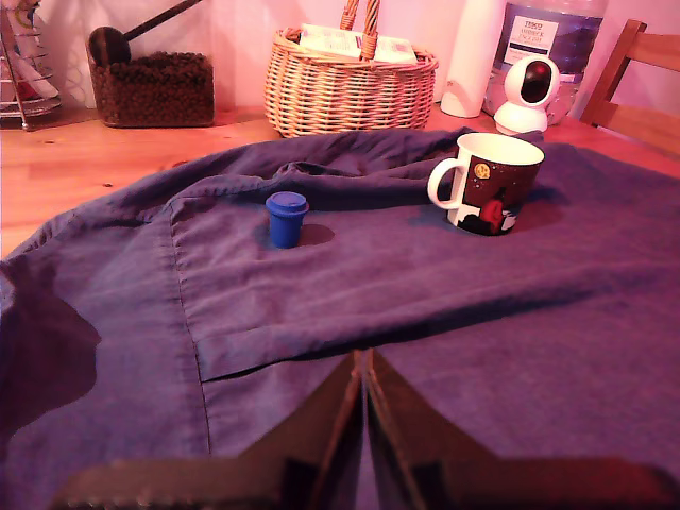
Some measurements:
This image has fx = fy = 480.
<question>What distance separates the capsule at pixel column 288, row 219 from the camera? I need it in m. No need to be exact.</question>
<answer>0.35m, roughly.</answer>
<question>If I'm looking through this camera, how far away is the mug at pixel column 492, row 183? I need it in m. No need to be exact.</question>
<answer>Roughly 0.39m.</answer>
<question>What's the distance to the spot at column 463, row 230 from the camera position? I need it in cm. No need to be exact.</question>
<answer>The spot at column 463, row 230 sits about 42cm away.</answer>
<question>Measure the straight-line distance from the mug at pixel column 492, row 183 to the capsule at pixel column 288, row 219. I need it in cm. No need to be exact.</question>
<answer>It's about 17cm.</answer>
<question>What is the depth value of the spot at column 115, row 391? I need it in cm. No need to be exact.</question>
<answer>I'd estimate 24cm.</answer>
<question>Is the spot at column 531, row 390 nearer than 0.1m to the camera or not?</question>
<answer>No.</answer>
